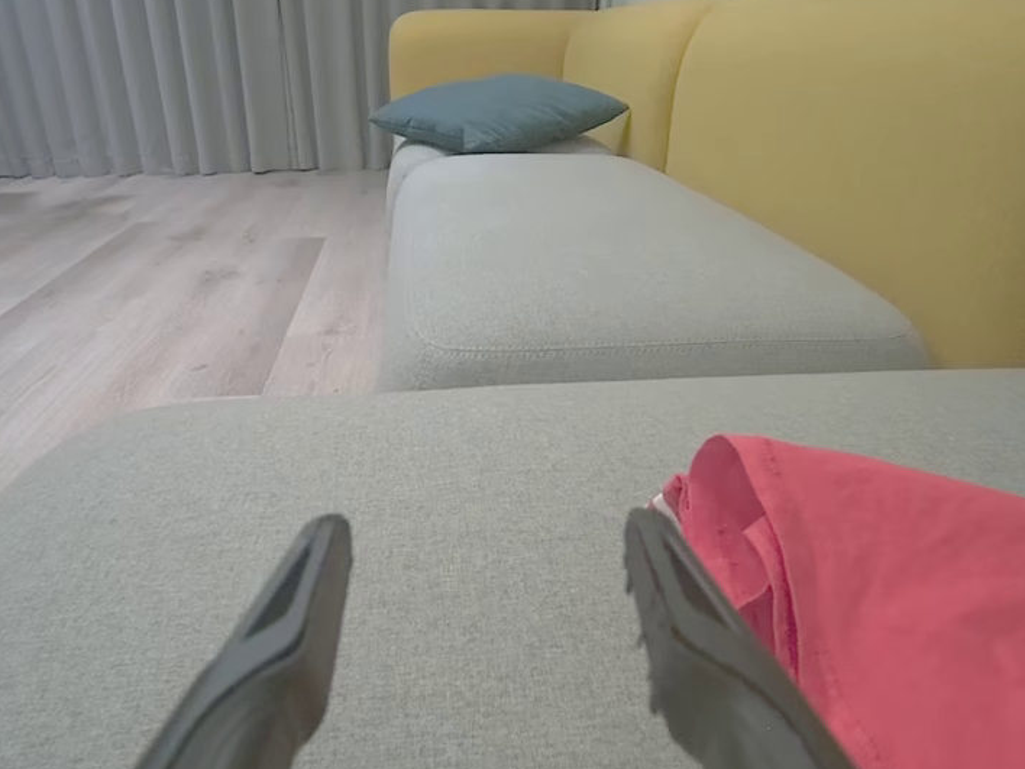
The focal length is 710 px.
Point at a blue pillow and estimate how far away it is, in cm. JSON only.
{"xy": [498, 112], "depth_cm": 162.2}
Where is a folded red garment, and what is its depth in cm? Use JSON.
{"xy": [1005, 675], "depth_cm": 22.0}
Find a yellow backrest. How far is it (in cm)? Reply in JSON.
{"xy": [1005, 138], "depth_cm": 66.2}
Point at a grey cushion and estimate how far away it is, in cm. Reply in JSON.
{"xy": [455, 458], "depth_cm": 41.0}
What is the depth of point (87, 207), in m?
2.801
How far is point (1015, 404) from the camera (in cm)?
46.2
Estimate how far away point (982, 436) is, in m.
0.417
